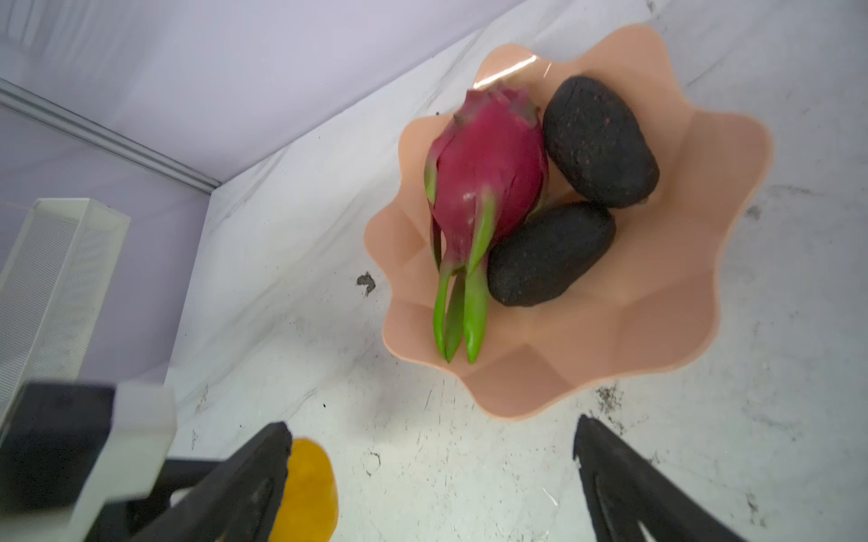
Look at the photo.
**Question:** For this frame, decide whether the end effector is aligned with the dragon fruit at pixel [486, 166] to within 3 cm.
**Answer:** No.

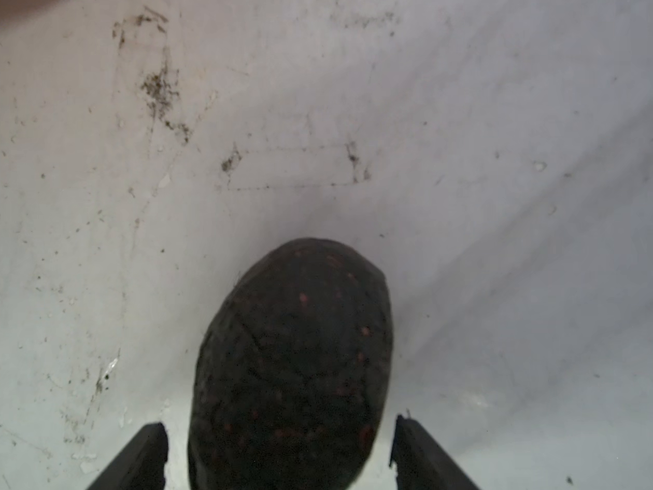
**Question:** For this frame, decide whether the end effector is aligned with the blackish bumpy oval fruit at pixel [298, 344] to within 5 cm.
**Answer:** Yes.

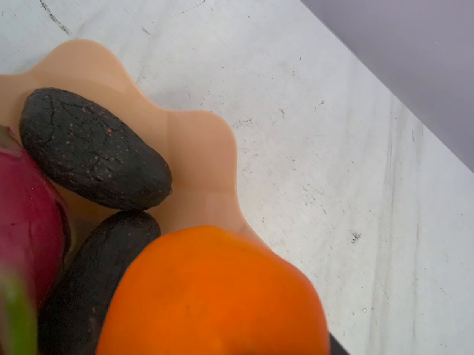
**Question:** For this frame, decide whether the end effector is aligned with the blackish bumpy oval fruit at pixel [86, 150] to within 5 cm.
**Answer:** No.

